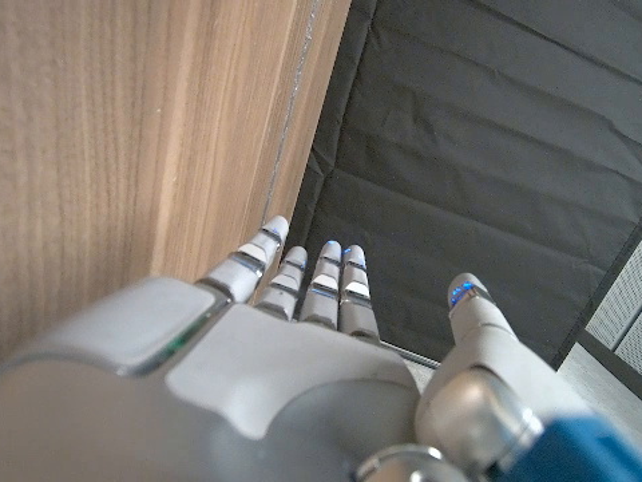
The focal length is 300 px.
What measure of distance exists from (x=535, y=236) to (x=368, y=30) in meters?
0.584

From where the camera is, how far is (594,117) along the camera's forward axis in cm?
58.9

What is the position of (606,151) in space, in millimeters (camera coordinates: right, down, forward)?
(651, -189, 601)

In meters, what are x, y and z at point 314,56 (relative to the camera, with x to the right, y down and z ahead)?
(-0.006, -0.268, 0.489)

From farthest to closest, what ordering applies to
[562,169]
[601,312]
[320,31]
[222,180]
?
[601,312] → [562,169] → [320,31] → [222,180]

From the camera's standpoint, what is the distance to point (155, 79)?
184mm

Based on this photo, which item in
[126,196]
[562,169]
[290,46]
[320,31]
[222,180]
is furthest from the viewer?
[562,169]

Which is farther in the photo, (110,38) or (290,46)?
(290,46)

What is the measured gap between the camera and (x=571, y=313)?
70.7cm

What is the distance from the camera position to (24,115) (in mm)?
128

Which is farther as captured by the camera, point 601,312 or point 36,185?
point 601,312

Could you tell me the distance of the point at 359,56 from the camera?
2.114 feet

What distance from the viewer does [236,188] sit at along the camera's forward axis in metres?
0.348

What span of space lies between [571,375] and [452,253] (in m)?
0.905

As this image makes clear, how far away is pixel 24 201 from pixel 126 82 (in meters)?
0.068

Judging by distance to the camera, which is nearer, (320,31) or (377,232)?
(320,31)

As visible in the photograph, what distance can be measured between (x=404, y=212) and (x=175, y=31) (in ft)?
1.967

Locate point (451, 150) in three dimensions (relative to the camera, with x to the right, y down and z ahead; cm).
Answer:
(30.2, -19.2, 65.7)

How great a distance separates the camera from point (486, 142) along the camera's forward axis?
0.640 m

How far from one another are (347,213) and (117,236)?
0.575 m

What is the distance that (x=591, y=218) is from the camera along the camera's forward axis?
0.640 m

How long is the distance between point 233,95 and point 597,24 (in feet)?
2.484

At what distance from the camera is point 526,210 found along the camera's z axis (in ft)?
2.169
